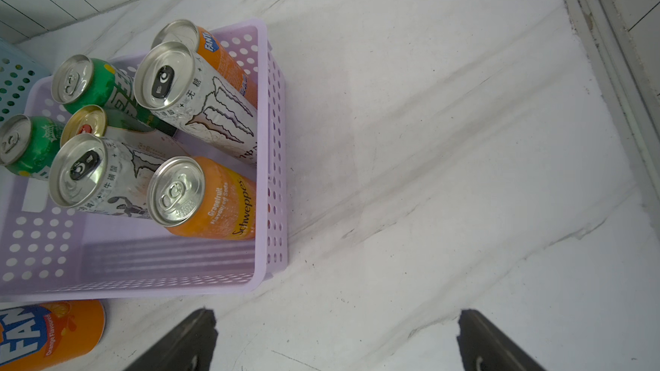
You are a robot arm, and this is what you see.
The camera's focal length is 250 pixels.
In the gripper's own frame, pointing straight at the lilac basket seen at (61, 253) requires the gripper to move down.
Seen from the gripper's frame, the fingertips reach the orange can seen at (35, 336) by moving 30.4 centimeters left, 15.8 centimeters down and 9.6 centimeters forward.
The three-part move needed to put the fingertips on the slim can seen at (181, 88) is 11.5 centimeters left, 6.0 centimeters up and 13.0 centimeters forward.
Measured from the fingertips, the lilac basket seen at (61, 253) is 43.5 centimeters away.
